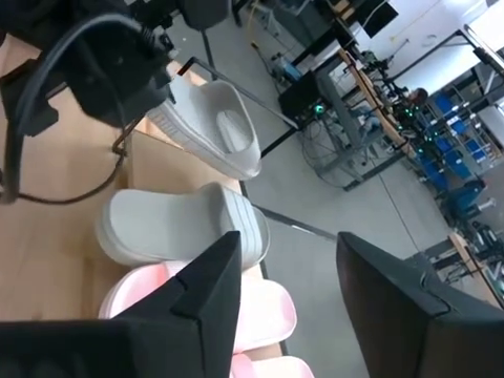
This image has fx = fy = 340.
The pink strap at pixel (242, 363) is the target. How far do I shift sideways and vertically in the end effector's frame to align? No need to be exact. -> You'd move 3 cm left and 20 cm down.
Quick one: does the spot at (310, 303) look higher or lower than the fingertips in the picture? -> The spot at (310, 303) is lower in the picture.
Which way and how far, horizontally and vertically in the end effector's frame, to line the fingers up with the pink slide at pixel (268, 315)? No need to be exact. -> Shift 1 cm left and 23 cm down.
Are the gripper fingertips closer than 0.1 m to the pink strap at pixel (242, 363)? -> No.
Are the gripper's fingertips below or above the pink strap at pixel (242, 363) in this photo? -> The gripper's fingertips appear above the pink strap at pixel (242, 363) in the photo.
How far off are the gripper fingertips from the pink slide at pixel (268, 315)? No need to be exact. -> My estimate: 32 cm.
